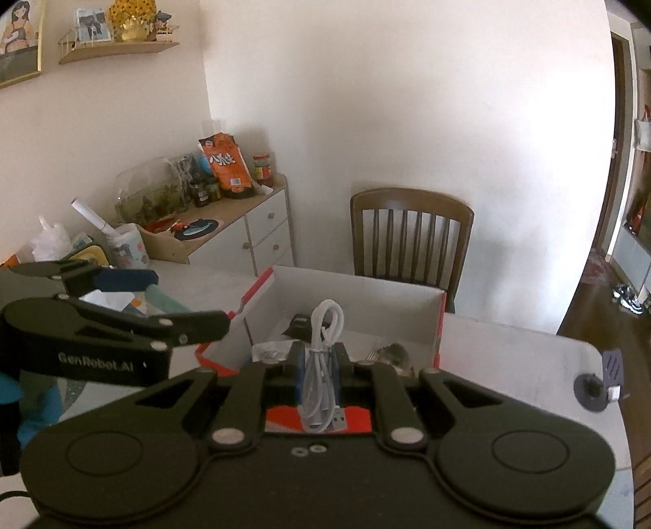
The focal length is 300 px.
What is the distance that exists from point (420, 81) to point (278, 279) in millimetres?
811

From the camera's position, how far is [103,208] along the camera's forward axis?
29.19 inches

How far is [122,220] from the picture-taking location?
30.10 inches

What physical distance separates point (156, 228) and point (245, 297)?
0.61 m

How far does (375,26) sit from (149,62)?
0.79 meters

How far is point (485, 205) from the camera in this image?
93.7cm

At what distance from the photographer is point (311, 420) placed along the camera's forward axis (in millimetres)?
128

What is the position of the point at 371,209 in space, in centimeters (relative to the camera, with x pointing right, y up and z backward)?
(18.5, 24.8, -105.8)

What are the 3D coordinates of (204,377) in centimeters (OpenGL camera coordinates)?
(-3.4, -2.9, -8.2)

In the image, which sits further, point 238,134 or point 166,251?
point 238,134

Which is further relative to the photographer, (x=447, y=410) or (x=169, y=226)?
(x=169, y=226)

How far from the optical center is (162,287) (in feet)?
2.14

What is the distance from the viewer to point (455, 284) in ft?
3.45

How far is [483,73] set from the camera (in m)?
0.69

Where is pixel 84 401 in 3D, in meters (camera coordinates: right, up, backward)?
(-0.404, -0.212, -0.372)

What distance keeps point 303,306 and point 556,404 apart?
442 mm

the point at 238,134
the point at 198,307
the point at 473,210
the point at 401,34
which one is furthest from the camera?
the point at 238,134

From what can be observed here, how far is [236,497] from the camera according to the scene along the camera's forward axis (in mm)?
40

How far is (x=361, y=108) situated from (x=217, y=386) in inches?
41.49

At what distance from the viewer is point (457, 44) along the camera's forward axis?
2.194 ft

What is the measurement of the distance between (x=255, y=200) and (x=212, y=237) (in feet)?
0.92

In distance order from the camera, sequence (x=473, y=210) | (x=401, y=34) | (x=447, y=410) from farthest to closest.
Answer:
(x=473, y=210) → (x=401, y=34) → (x=447, y=410)

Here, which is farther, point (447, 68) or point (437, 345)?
point (447, 68)
